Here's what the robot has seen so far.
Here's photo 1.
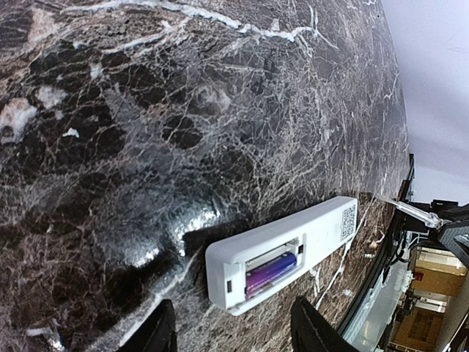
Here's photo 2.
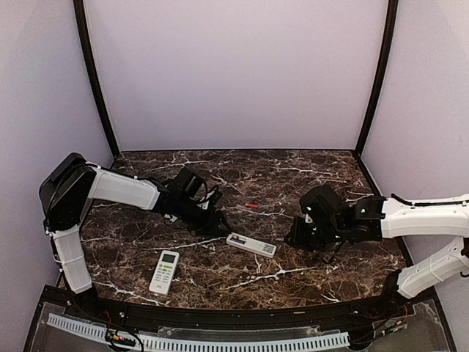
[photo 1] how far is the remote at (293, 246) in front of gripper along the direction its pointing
4.9 centimeters
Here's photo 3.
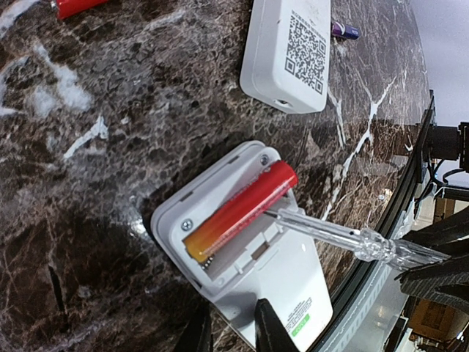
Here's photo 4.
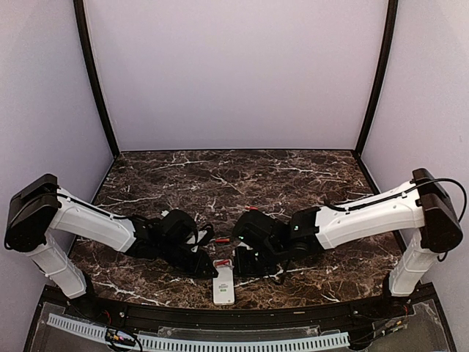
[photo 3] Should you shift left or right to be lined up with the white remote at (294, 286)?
Right
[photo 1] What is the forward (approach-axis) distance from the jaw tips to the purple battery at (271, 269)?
3.3 centimeters
